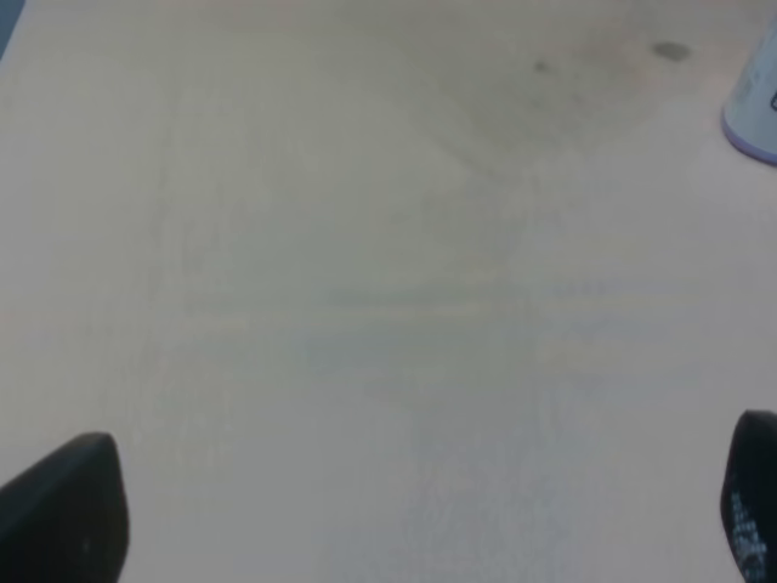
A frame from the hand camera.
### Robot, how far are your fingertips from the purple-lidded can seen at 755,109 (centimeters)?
39.8 centimetres

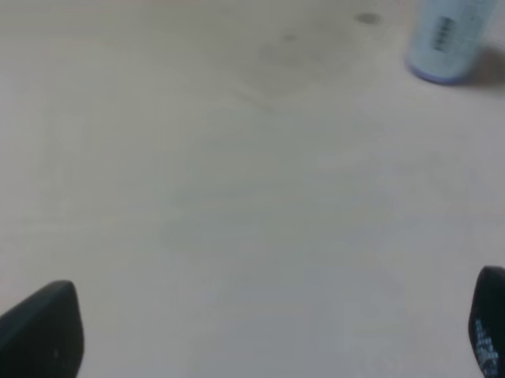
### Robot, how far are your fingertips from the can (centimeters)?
39.0 centimetres

